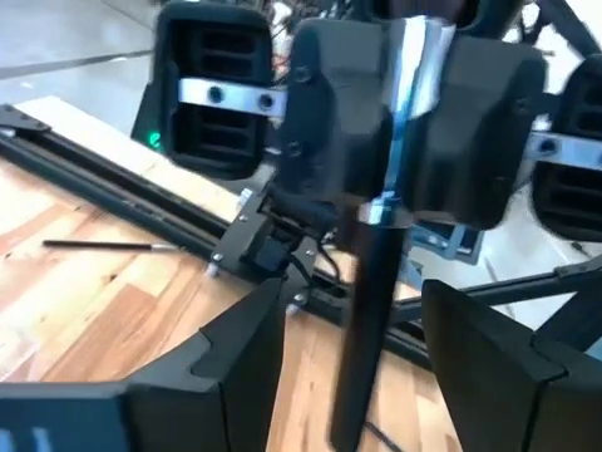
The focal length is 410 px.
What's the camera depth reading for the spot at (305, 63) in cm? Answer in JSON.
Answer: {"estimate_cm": 12}
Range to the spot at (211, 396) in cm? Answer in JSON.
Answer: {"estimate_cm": 5}
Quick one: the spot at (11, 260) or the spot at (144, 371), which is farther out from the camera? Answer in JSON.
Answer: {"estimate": "spot at (11, 260)"}
